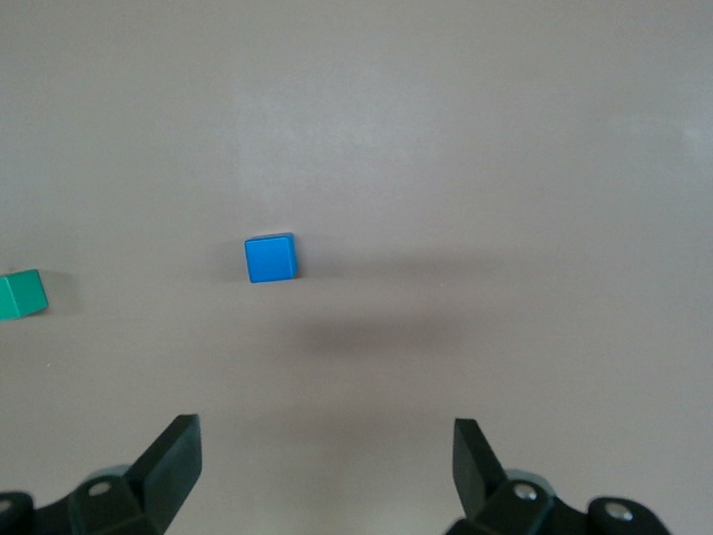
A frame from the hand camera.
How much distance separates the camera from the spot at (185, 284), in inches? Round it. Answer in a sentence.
The depth is 21 in.
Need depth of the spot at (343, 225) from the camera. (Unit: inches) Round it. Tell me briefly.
Estimated at 21 in.
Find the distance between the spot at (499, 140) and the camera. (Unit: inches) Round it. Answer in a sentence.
The camera is 20 in from the spot at (499, 140).
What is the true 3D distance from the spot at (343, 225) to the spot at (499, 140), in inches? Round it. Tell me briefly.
Estimated: 8 in.
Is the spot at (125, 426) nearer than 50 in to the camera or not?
yep
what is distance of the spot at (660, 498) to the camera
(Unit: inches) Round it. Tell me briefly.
24 in from the camera.
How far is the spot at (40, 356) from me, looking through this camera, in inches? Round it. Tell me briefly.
Maybe 22 in.
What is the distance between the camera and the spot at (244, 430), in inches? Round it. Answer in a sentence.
I'd say 23 in.
